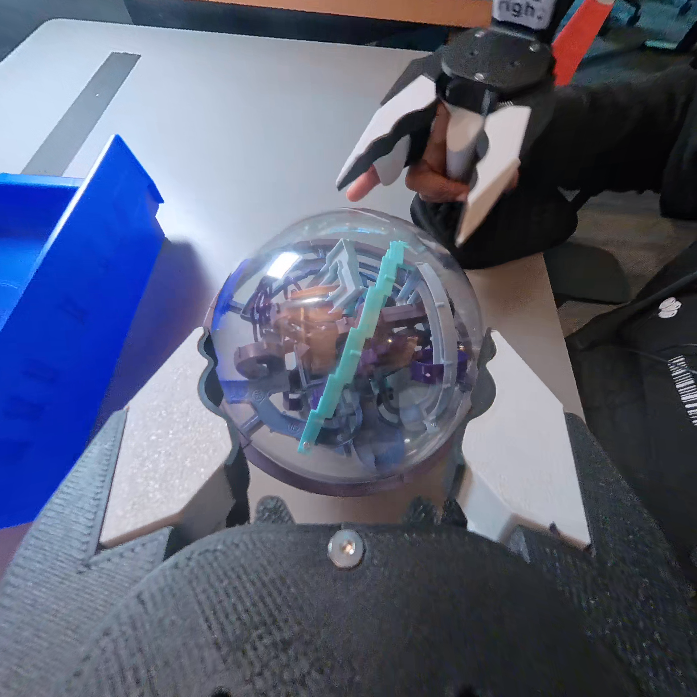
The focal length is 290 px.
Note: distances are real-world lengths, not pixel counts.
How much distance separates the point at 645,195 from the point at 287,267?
7.326 feet

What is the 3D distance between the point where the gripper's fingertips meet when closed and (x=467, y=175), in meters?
0.19

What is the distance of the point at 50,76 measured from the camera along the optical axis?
0.43m

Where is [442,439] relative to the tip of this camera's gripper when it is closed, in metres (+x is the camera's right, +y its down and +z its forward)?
(0.041, 0.055, -0.023)

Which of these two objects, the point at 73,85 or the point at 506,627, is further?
the point at 73,85

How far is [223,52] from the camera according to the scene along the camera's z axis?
1.555 ft

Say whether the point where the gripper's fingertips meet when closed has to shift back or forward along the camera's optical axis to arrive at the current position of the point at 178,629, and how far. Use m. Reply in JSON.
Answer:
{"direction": "back", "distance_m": 0.111}

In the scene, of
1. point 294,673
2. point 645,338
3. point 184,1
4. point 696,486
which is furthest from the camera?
point 184,1

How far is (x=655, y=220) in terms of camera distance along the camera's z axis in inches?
56.56

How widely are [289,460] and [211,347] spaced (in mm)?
58

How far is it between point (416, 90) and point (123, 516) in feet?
0.94

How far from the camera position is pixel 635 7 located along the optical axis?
2.34 meters

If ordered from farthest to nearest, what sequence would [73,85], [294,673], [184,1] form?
[184,1], [73,85], [294,673]

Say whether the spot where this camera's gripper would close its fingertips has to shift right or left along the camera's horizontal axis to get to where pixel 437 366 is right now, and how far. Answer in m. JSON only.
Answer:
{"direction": "right", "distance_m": 0.038}

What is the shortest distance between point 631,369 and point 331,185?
35.6cm

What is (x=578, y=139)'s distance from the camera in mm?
299

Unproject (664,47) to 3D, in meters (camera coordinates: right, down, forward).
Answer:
(2.345, -2.229, 2.168)

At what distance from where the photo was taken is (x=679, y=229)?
1.42 m

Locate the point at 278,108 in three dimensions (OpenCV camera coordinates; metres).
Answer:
(-0.100, -0.342, 0.418)

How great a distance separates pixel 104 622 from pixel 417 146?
0.30 m

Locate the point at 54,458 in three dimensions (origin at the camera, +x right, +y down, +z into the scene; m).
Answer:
(-0.199, 0.074, 0.198)

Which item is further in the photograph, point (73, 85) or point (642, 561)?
point (73, 85)

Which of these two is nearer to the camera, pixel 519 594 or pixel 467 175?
pixel 519 594

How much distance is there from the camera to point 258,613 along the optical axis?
0.04 metres

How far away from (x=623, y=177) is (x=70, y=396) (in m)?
0.58

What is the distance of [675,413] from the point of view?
205 mm

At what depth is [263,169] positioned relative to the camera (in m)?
0.36
